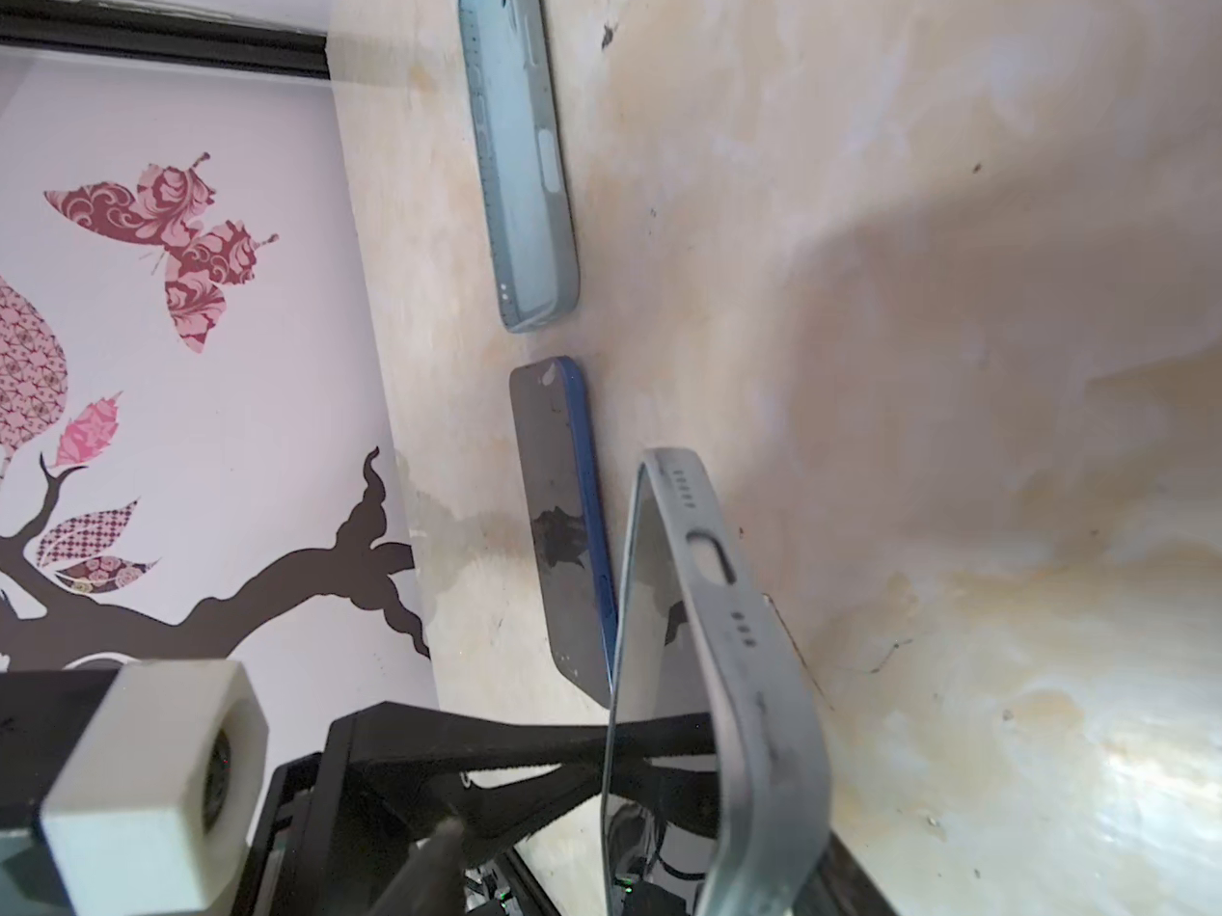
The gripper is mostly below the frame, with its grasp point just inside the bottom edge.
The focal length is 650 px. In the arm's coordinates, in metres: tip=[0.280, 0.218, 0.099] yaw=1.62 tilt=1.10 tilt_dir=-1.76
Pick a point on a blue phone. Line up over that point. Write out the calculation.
Blue phone: pixel (563, 515)
Spot straight below the gripper: (986, 702)
Offset right in the image ≈ -0.191 m
Offset up in the image ≈ -0.010 m (measured parallel to the ground, though from here the point appears above the landing spot)
Image right, in the arm's axes = (cos(yaw), sin(yaw)) = (cos(1.62), sin(1.62)) = (-0.049, 0.999)
Image up, in the arm's axes = (-sin(yaw), cos(yaw)) = (-0.999, -0.049)
Move = offset right × image right + offset up × image up = -0.191 × (-0.049, 0.999) + (-0.010) × (-0.999, -0.049) = (0.019, -0.190) m
Goal = tip + move = (0.280, 0.218) + (0.019, -0.190) = (0.299, 0.028) m
Length of the move = √(0.019² + (-0.190)²) = 0.191 m
Lined up already (within 0.02 m)? 0.191 ≥ 0.02, so no
